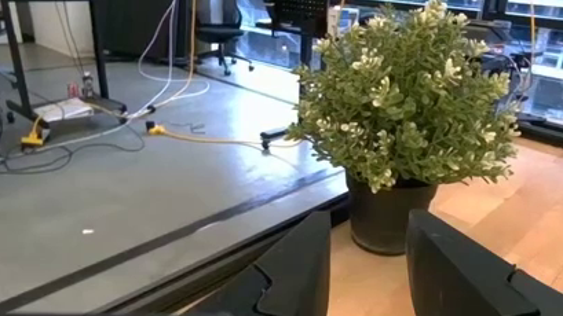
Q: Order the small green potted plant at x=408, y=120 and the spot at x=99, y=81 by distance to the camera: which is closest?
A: Comparing the small green potted plant at x=408, y=120 and the spot at x=99, y=81, the smaller distance from the camera belongs to the small green potted plant at x=408, y=120.
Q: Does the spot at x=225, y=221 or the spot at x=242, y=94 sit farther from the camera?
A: Between the spot at x=242, y=94 and the spot at x=225, y=221, the one that lies farther from the camera is the spot at x=242, y=94.
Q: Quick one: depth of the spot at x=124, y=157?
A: The spot at x=124, y=157 sits 2.65 meters from the camera.
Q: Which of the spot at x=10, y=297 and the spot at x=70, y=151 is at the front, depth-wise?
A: Comparing the spot at x=10, y=297 and the spot at x=70, y=151, the smaller distance from the camera belongs to the spot at x=10, y=297.
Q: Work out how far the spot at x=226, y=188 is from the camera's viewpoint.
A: The spot at x=226, y=188 sits 2.32 meters from the camera.
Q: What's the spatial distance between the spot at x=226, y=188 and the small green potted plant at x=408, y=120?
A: Going straight from the spot at x=226, y=188 to the small green potted plant at x=408, y=120 covers 2.05 meters.
